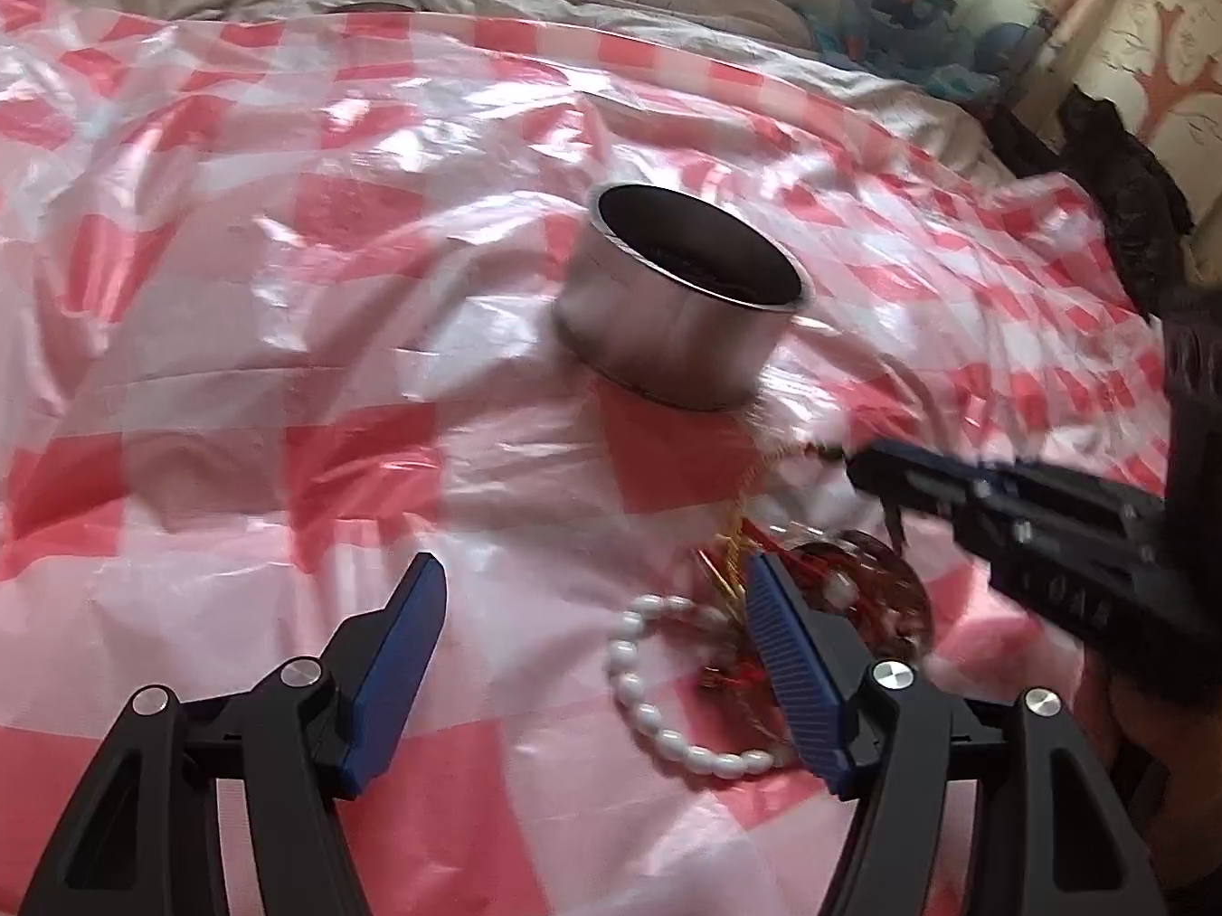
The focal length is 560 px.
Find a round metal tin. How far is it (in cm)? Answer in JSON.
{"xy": [678, 303], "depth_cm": 18.5}
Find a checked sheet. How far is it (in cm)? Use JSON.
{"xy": [190, 393], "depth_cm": 14.2}
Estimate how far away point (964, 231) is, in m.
0.568
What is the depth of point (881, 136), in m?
0.554
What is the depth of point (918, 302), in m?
0.319
